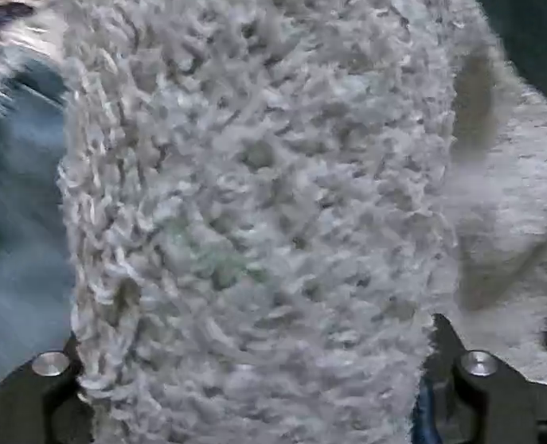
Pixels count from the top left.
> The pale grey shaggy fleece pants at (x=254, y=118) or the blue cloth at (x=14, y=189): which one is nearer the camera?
pale grey shaggy fleece pants
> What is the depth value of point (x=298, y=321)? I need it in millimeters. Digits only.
72
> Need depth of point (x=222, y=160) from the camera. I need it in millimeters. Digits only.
69
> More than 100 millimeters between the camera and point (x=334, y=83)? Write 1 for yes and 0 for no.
0
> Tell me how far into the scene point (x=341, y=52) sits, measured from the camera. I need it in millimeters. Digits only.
70
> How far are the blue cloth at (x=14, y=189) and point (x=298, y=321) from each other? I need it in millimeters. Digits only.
296
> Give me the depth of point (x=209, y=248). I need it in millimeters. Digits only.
69
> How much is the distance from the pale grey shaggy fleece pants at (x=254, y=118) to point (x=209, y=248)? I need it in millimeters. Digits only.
20
